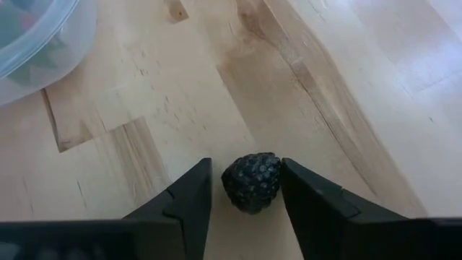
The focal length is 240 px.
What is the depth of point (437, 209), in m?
0.11
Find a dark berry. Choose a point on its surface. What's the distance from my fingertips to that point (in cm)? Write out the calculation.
Where the fingertips would meet: at (252, 169), depth ≈ 10.9 cm
Dark berry: at (251, 181), depth ≈ 9.8 cm
Ahead = object depth - fingertip depth = 9.8 - 10.9 = -1.1 cm
Right of the fingertips ≈ -0.1 cm
Down from the fingertips ≈ 0.3 cm
Distance = √(ahead² + right² + down²) = √((-1.1)² + (-0.1)² + 0.3²) = 1.1 cm
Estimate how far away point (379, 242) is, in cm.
4.9
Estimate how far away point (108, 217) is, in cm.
10.7
